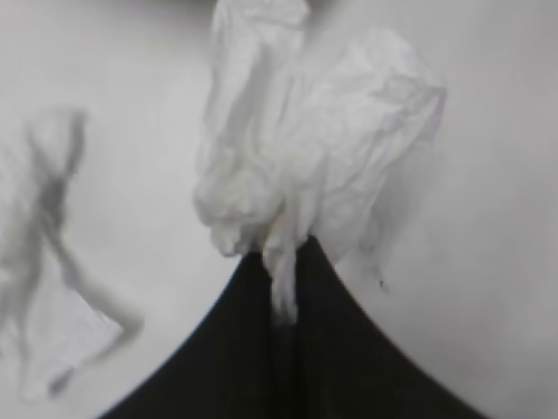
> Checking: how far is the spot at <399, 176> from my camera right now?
Approx. 23.0 cm.
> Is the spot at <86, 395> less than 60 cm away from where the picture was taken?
Yes.
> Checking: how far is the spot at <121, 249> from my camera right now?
Approx. 24.4 cm.
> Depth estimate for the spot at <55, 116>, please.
Approx. 22.9 cm.
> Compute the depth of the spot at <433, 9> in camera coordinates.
Approx. 21.8 cm.
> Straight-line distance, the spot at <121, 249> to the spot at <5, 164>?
Approx. 5.8 cm.
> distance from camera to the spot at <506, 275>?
Approx. 23.2 cm.
